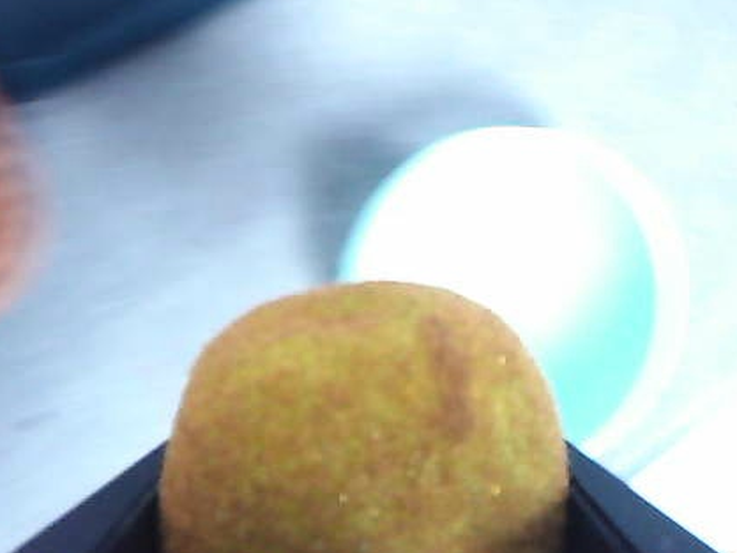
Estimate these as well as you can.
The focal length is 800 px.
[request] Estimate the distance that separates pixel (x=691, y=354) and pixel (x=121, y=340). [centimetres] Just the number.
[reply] 24.1
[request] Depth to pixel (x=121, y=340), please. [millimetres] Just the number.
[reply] 295
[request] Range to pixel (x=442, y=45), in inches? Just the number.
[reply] 12.8
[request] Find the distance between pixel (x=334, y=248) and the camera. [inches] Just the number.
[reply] 12.4
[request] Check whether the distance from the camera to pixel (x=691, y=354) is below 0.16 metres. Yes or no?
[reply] No.
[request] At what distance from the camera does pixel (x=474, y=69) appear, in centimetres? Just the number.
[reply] 32.9
